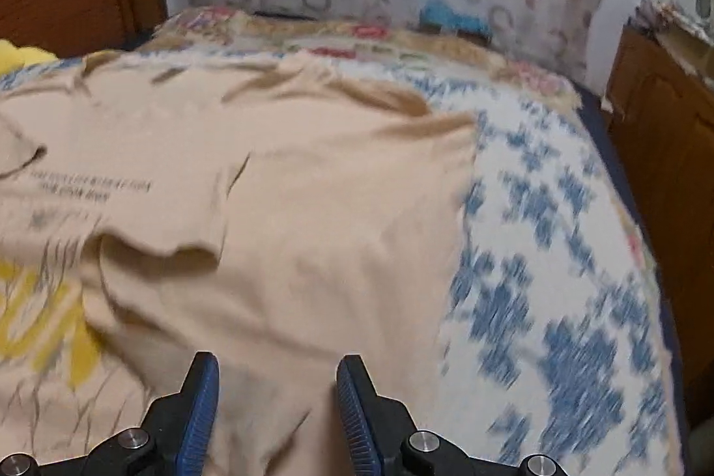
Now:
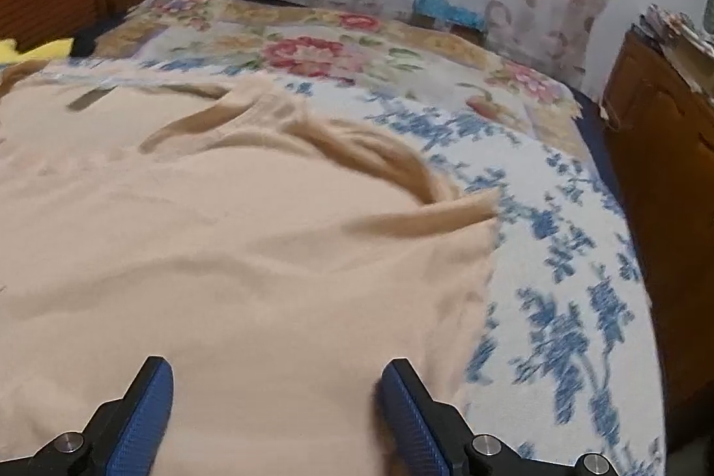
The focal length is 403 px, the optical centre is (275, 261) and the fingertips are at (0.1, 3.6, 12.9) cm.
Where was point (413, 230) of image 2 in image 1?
[415, 134]
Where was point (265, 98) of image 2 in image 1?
[309, 67]
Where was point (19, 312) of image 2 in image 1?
[144, 197]
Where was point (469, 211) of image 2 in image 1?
[454, 120]
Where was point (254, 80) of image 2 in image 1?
[298, 58]
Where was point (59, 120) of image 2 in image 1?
[145, 89]
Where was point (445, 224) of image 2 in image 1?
[437, 128]
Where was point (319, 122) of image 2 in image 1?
[351, 80]
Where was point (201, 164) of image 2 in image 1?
[270, 109]
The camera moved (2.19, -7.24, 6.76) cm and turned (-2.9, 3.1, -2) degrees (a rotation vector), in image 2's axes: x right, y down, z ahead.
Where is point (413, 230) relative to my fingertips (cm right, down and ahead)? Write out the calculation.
Match in image 1: (415, 134)
Lens distortion: too large to triangulate
Depth ~ 15.8 cm
Right of the camera ~ 5.6 cm
Down from the camera ~ -1.2 cm
From the fingertips = (right, down, depth) - fingertips = (5.6, -1.2, 15.8) - (0.1, 3.6, 12.9) = (5.5, -4.8, 2.9) cm
Is that point where the fingertips would close? no
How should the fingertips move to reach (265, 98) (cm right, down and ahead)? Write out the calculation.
Match in image 1: (309, 67)
Lens distortion: too large to triangulate
Depth ~ 20.9 cm
Right of the camera ~ -0.6 cm
Down from the camera ~ -9.0 cm
From the fingertips = (right, down, depth) - fingertips = (-0.6, -9.0, 20.9) - (0.1, 3.6, 12.9) = (-0.7, -12.6, 8.0) cm
Is that point where the fingertips would close? no
